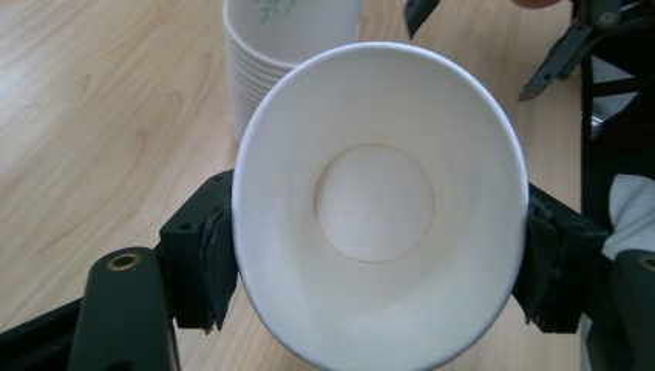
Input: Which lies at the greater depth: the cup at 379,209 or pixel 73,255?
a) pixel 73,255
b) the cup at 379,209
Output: a)
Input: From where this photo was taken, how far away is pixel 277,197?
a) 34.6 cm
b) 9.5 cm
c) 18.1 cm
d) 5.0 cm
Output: b)
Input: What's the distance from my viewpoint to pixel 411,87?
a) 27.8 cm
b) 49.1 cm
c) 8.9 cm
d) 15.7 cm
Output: c)
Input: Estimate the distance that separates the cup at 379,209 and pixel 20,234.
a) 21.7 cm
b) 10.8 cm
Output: a)
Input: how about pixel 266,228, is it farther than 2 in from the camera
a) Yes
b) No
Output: a)
